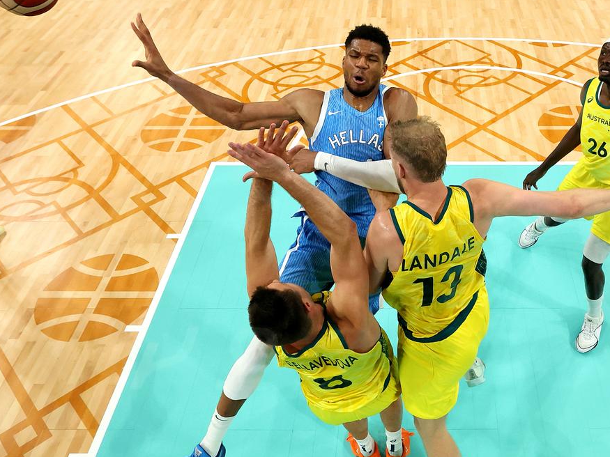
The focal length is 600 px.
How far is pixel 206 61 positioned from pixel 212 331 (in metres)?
4.17

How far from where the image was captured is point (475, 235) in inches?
90.5

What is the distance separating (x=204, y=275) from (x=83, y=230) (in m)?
1.20

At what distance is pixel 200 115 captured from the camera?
608 cm

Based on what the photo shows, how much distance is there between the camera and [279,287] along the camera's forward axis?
2190 millimetres

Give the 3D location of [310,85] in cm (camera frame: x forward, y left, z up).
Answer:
(639, -6, 152)

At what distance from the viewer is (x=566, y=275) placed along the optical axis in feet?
13.4

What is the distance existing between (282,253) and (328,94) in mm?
1530

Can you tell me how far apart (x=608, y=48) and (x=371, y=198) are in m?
1.51

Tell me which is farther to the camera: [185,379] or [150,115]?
[150,115]

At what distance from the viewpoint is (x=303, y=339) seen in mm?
2189

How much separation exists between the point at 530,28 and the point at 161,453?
6.60 m

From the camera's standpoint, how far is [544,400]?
333cm

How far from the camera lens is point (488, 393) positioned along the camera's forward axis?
3382 mm

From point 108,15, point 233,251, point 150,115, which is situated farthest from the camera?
point 108,15

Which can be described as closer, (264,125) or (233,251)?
(264,125)

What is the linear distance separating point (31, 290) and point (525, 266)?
345cm

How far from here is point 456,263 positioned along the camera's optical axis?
232 centimetres

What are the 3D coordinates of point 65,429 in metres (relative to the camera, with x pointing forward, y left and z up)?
(3.37, 1.34, -1.12)

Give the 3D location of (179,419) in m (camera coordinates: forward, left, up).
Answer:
(3.34, 0.69, -1.06)

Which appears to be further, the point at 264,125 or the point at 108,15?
the point at 108,15

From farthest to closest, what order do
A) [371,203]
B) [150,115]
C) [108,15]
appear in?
[108,15], [150,115], [371,203]

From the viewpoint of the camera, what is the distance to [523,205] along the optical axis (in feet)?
7.63
